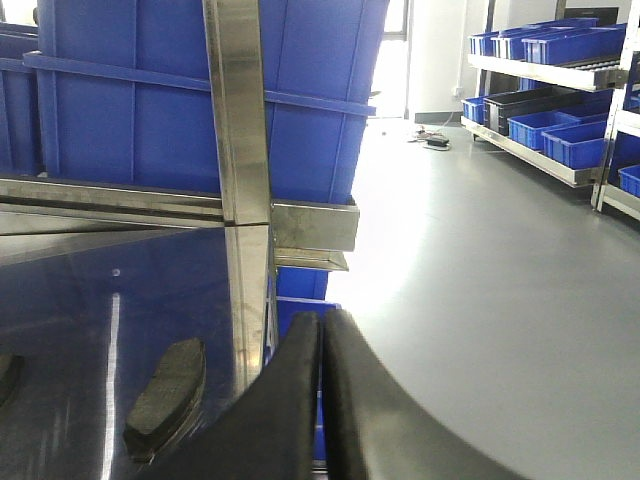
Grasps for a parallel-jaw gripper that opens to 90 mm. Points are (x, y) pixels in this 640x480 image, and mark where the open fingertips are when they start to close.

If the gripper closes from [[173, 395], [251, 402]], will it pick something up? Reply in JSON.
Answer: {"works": false, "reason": "finger_hits_object"}

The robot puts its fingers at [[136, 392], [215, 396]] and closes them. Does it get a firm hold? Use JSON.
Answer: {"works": true}

